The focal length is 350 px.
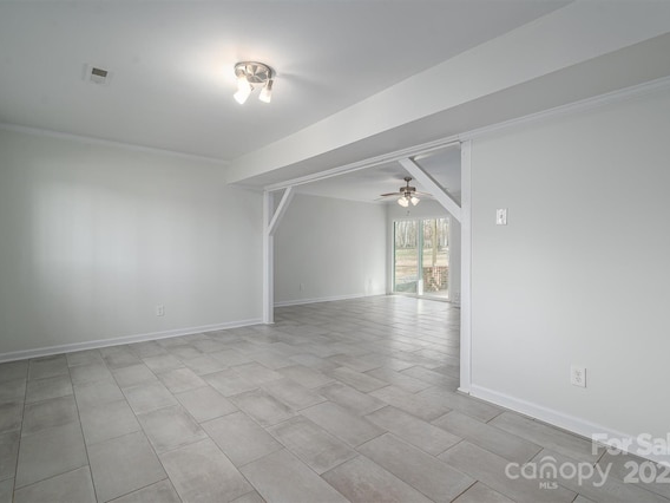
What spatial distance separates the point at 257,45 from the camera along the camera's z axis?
226cm

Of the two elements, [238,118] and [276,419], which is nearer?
[276,419]

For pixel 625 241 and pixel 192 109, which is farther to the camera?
pixel 192 109

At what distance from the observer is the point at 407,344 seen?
4.54 meters

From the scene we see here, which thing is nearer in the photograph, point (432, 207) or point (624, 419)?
point (624, 419)

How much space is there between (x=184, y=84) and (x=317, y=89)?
1.06m

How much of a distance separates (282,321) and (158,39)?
448 cm

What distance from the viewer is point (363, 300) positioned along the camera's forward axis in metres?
8.43

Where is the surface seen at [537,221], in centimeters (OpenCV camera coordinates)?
(150, -22, 258)

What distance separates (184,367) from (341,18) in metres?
3.39

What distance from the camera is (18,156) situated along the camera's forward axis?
3.86 metres

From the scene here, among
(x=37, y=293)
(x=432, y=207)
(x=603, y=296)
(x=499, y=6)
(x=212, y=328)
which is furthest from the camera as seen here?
(x=432, y=207)

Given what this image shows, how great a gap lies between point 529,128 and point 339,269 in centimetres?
627

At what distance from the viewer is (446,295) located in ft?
28.7

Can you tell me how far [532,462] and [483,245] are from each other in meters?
1.55

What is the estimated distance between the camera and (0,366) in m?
3.64

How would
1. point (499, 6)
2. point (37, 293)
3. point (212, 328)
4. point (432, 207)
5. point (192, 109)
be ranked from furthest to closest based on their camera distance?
point (432, 207) → point (212, 328) → point (37, 293) → point (192, 109) → point (499, 6)

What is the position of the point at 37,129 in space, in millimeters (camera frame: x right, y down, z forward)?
(-3323, -1361, 3918)

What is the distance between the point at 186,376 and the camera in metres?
3.39

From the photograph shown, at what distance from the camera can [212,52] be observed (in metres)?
2.34

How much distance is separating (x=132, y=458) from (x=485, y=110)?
3.18 meters

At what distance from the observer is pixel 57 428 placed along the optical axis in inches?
95.4

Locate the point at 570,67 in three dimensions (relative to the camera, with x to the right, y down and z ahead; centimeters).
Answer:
(126, -98, 187)
